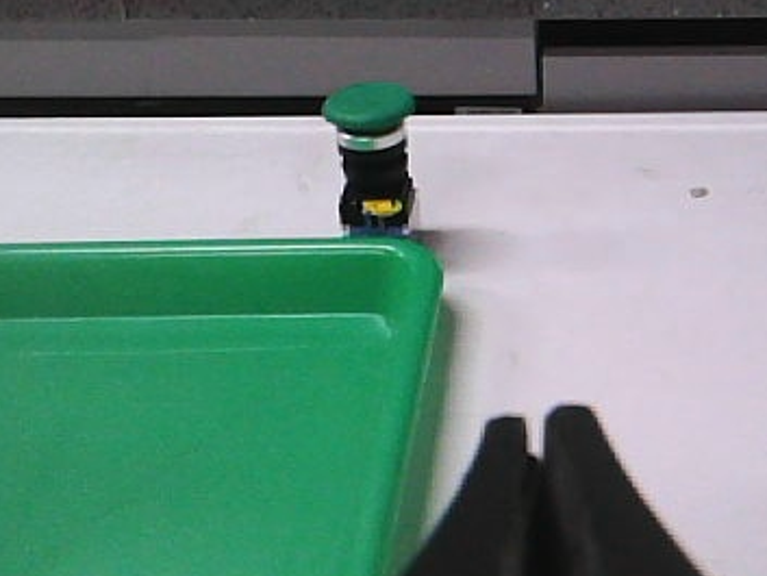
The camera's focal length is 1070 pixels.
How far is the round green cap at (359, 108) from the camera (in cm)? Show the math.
True size ~ 3.6 cm
Endpoints: (324, 108), (413, 108)
Size in the image = 413 - 324 = 89 px
Depth = focal length * true size / size in the image = 1070 * 3.6 / 89 = 43.3 cm
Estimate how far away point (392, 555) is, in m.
0.309
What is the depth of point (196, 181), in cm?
54.8
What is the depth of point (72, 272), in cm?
44.3
